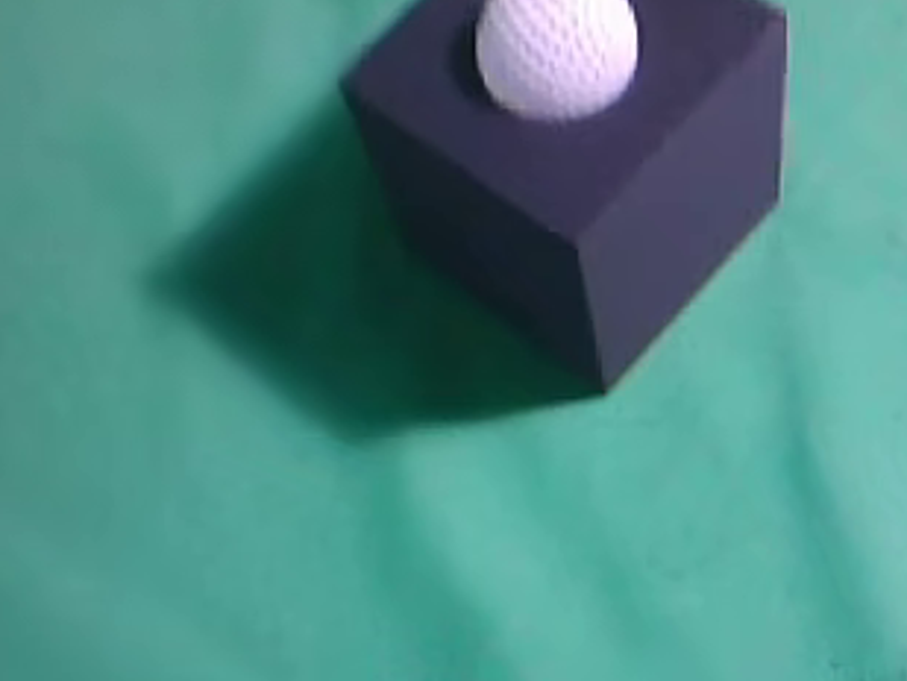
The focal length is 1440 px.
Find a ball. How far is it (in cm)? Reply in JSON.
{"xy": [556, 33], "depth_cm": 35.0}
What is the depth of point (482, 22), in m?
0.360
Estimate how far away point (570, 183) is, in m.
0.347
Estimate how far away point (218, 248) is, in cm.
45.6
